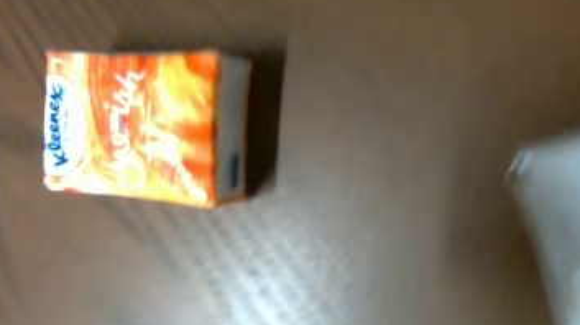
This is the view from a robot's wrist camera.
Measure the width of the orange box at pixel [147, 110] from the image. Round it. Maybe 5 cm.
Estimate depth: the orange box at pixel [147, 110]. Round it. 18 cm or so.
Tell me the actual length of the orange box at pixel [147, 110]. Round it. Around 7 cm long.
